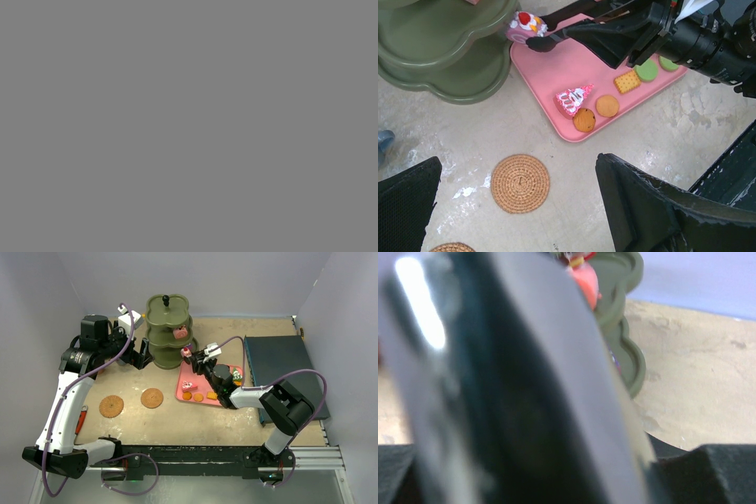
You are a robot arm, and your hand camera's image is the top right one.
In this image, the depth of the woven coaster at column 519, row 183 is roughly 44.3 cm.
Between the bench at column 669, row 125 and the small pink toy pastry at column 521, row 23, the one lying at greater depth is the bench.
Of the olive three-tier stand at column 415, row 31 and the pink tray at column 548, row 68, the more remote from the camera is the pink tray.
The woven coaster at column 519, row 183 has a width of 10.0 cm.
